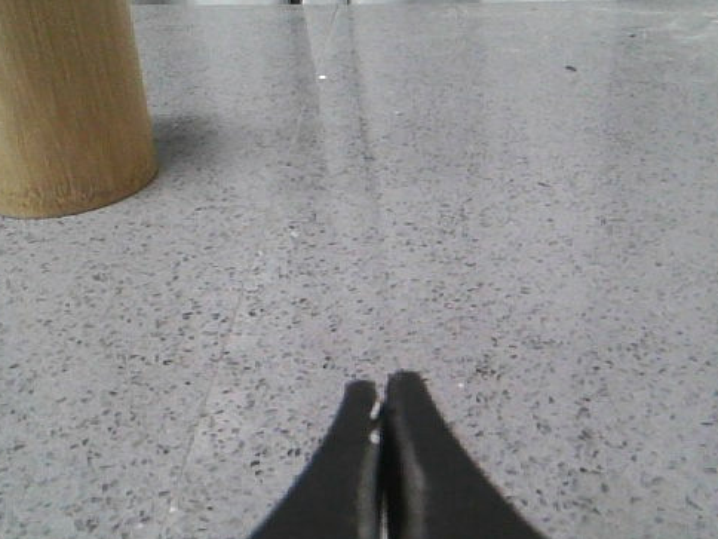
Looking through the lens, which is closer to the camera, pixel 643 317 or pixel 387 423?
pixel 387 423

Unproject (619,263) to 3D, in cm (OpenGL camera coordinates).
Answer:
(9.7, 0.2, -27.1)

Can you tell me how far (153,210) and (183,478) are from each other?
154mm

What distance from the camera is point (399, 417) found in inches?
3.83

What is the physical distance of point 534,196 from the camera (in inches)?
12.57

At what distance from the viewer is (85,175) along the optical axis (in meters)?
0.308

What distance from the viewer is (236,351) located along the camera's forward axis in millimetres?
236

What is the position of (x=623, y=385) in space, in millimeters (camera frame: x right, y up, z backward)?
(78, -34, -217)

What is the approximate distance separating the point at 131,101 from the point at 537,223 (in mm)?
179

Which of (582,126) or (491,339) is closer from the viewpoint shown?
(491,339)

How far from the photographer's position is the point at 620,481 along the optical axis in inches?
7.37

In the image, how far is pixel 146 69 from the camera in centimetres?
48.7

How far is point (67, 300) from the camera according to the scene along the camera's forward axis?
10.31 inches

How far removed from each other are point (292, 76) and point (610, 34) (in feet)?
0.789

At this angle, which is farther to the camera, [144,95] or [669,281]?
[144,95]

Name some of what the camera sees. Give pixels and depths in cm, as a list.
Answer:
- bamboo cylinder [40,42]: 27.4 cm

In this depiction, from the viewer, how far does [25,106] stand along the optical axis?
0.284 m

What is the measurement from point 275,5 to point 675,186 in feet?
1.388
